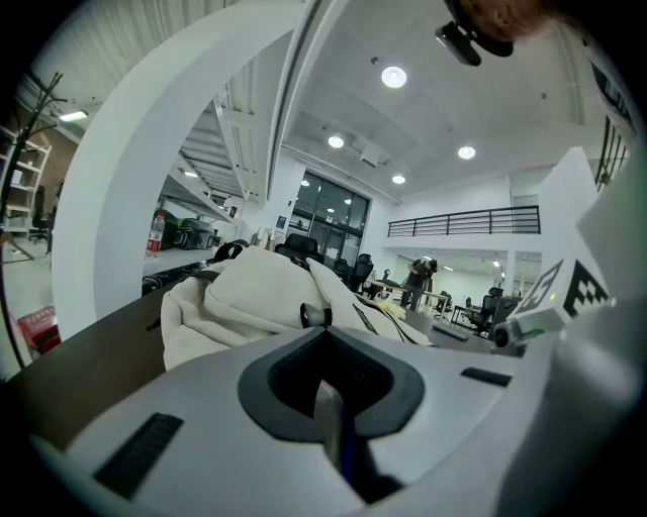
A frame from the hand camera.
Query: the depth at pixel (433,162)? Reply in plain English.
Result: Pixel (433,162) lies at roughly 180 inches from the camera.
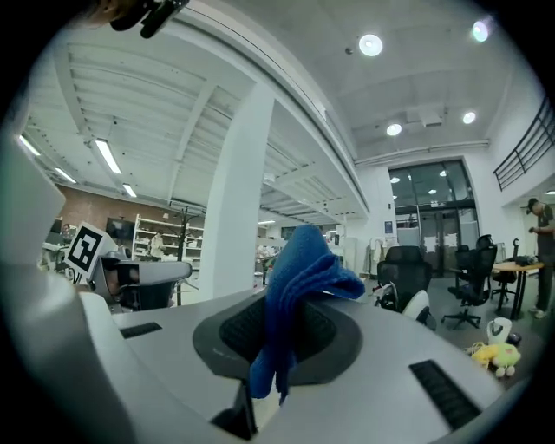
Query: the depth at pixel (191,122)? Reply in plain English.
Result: Pixel (191,122) lies at roughly 44 inches from the camera.
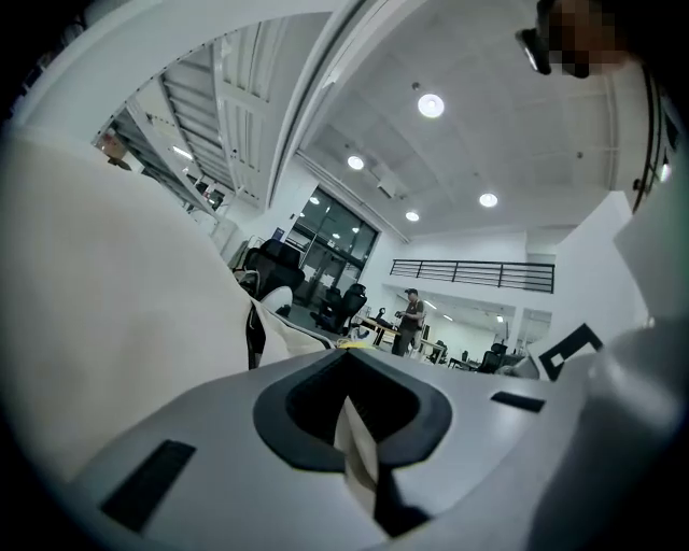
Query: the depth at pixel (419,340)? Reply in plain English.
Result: Pixel (419,340) lies at roughly 119 inches from the camera.
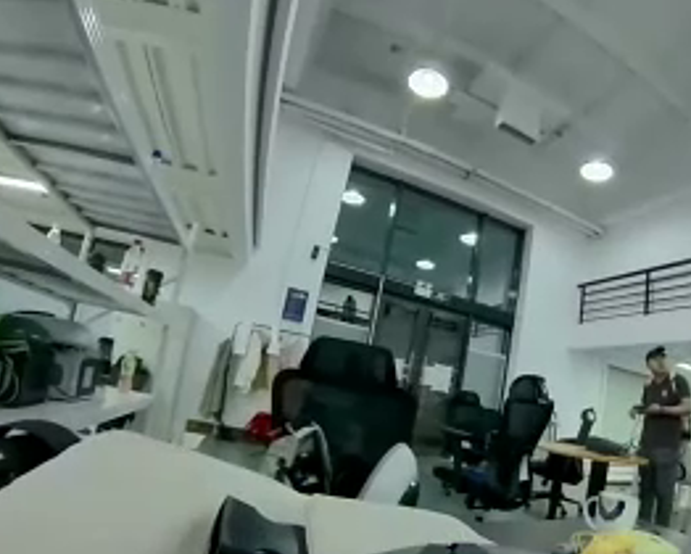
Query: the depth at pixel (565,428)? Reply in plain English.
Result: Pixel (565,428) lies at roughly 221 inches from the camera.
